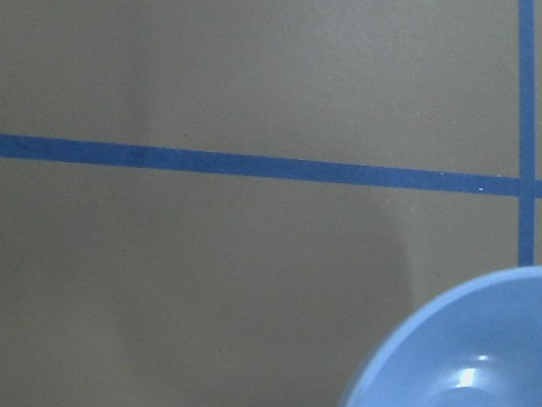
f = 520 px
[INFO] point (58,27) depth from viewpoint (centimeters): 23.3
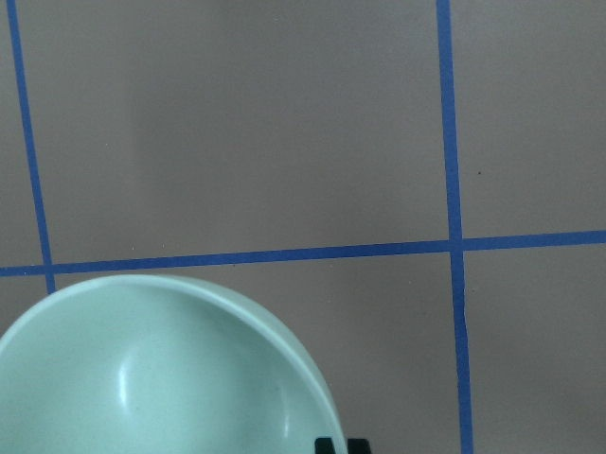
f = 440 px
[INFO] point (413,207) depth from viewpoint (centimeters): 36.1
